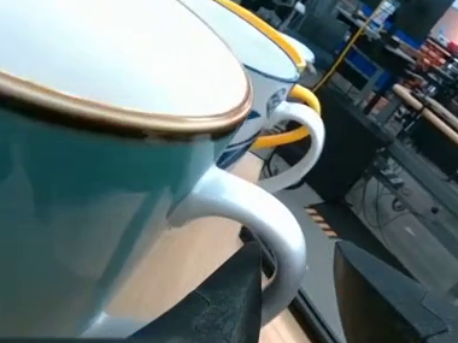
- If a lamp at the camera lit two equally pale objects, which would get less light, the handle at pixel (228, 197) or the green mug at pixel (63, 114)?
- the handle
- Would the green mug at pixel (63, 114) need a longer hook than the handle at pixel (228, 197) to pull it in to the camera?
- no
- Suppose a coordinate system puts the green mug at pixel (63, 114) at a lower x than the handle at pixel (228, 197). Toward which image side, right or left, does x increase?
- right
